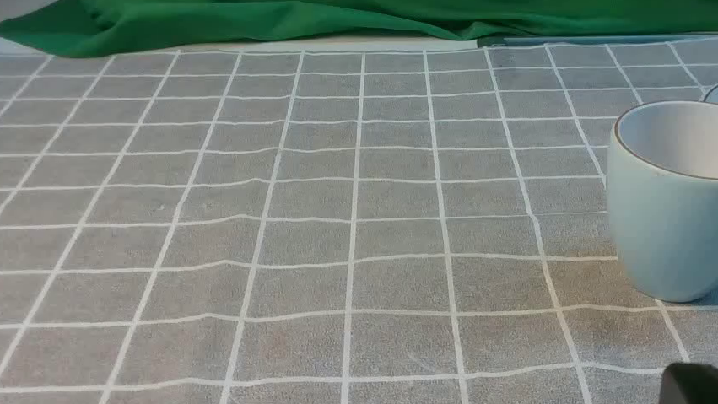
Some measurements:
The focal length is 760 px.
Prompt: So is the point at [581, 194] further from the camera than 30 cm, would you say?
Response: Yes.

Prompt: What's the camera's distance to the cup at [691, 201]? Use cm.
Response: Roughly 29.9 cm.

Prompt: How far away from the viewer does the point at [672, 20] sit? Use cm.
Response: It's roughly 61.1 cm from the lens.

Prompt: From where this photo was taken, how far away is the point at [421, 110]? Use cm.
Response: I'd estimate 52.6 cm.

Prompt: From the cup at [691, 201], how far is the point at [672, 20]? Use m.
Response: It's about 0.367 m.

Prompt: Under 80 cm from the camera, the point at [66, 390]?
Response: Yes.

